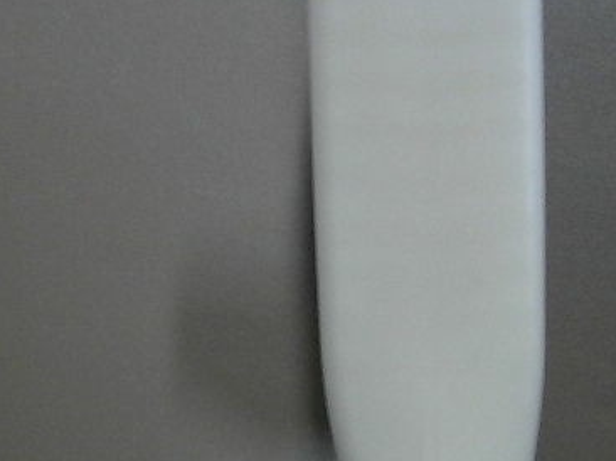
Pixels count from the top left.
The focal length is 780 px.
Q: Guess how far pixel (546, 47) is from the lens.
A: 0.205 m
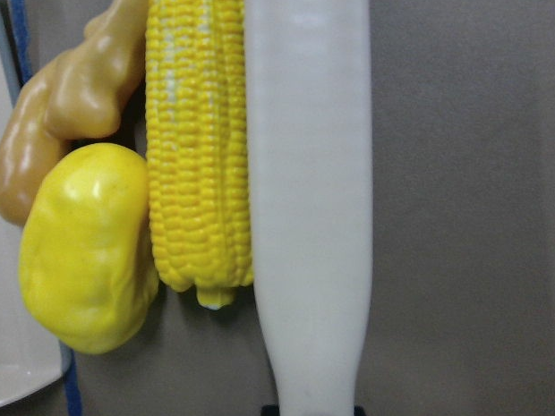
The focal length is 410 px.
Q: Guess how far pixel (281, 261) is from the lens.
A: 0.123 m
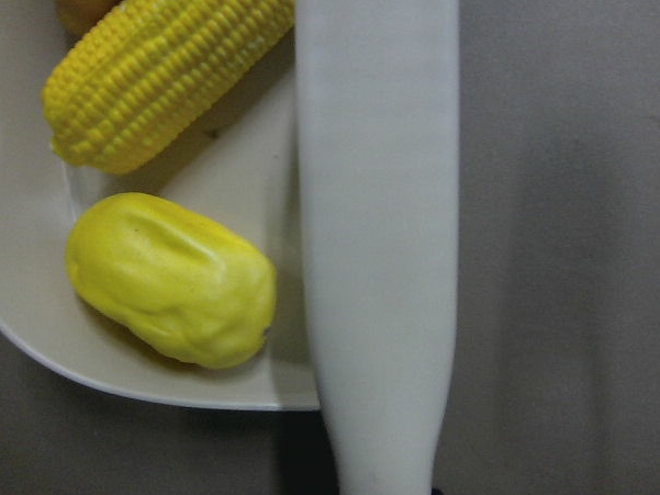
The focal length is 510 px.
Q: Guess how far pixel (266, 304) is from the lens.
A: 0.206 m
